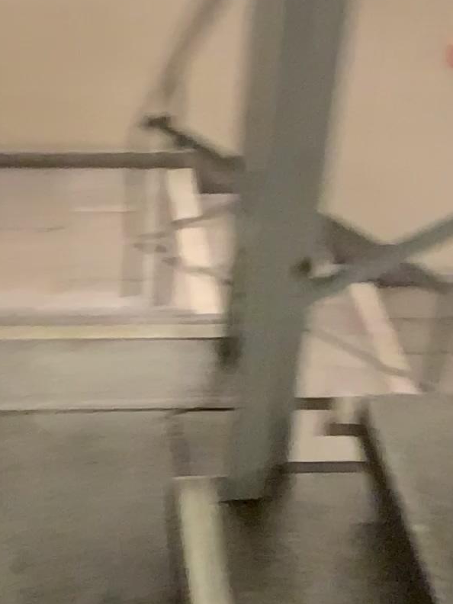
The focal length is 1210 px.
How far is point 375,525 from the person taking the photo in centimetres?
185

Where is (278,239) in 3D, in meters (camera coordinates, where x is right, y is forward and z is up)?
(0.07, 1.71, 0.09)

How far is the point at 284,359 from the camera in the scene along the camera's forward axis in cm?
188

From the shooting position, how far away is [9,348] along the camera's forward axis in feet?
8.18

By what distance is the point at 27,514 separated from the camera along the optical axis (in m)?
2.07

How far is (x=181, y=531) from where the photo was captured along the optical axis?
5.93 ft

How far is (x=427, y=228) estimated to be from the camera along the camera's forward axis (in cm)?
171

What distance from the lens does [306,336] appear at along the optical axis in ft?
6.06

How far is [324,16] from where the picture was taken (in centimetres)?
150

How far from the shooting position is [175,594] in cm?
188
